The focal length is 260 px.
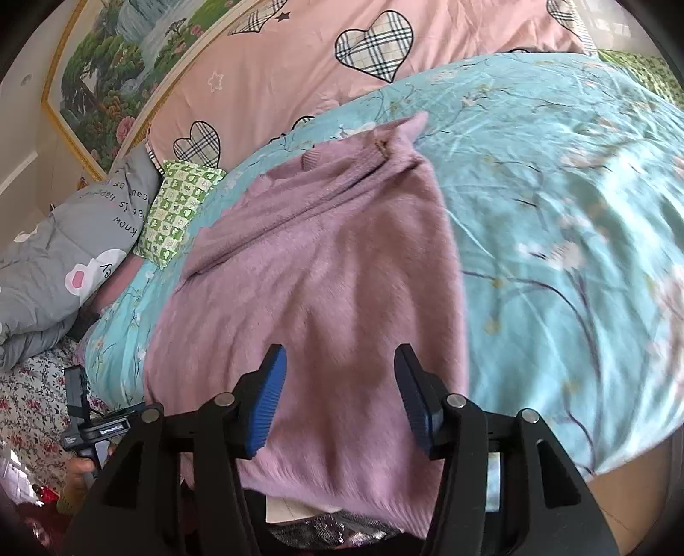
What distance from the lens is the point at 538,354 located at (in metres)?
0.10

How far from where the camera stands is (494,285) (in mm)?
130

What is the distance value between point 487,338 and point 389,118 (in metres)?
0.44

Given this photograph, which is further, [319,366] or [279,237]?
[279,237]

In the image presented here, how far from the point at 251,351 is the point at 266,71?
0.66 metres

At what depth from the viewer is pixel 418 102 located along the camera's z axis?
379mm

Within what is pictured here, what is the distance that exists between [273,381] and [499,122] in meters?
0.37

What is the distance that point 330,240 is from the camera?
279 millimetres

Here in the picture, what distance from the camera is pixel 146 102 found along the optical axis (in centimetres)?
71.0

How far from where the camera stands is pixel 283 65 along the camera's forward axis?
0.47 meters

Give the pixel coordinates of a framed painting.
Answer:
(111, 64)

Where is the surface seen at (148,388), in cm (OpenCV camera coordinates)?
(-30.3, 16.8, 31.5)

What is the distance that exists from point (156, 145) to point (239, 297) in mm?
812

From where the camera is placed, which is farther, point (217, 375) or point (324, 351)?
point (217, 375)

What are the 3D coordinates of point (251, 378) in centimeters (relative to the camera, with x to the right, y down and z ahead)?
(-3.3, 3.6, 9.1)

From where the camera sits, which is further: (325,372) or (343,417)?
(325,372)

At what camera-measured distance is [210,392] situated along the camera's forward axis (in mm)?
220

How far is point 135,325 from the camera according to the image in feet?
1.56

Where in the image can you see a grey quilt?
[56, 265]

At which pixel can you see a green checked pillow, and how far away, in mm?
[178, 210], 692 mm
